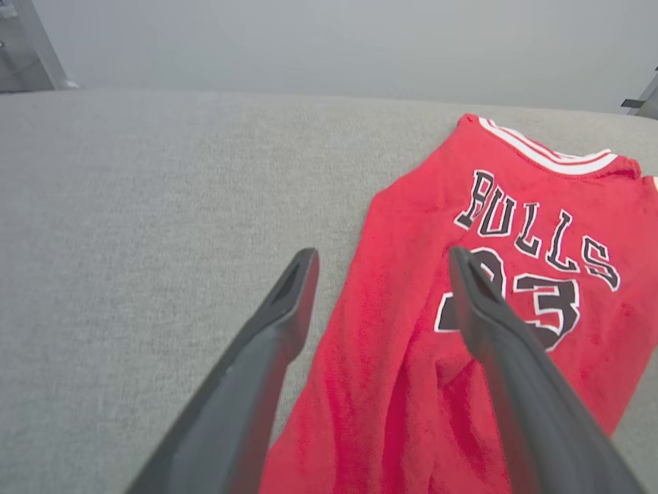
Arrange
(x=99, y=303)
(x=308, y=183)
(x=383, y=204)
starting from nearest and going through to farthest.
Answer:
1. (x=99, y=303)
2. (x=383, y=204)
3. (x=308, y=183)

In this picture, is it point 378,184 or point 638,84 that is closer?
point 378,184

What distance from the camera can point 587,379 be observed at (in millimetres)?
193

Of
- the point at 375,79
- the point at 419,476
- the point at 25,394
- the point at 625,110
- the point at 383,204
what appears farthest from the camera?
the point at 625,110

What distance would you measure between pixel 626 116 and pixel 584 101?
251 millimetres

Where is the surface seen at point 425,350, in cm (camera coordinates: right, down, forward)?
(5.3, 5.6, 18.0)

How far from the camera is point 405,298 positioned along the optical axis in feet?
0.643

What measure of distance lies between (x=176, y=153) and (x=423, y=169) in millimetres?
211

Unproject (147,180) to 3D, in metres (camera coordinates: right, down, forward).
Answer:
(-0.140, -0.052, 0.274)

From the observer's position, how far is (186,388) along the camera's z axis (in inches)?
7.36

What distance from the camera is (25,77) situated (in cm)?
106.2

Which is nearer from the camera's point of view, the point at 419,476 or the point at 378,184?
the point at 419,476

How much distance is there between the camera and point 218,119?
337 mm

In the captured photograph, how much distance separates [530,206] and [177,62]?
59.6 centimetres

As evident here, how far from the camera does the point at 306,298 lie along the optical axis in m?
0.087

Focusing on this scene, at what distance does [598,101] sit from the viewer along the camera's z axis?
0.675m

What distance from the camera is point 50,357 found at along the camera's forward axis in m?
0.192

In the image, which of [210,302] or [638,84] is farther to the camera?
[638,84]

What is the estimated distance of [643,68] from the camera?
616mm

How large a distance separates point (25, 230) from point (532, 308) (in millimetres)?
343

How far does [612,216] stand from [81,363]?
0.415 metres

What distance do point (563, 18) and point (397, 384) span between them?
724 mm

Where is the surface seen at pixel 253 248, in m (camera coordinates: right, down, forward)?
(-0.051, 0.001, 0.239)
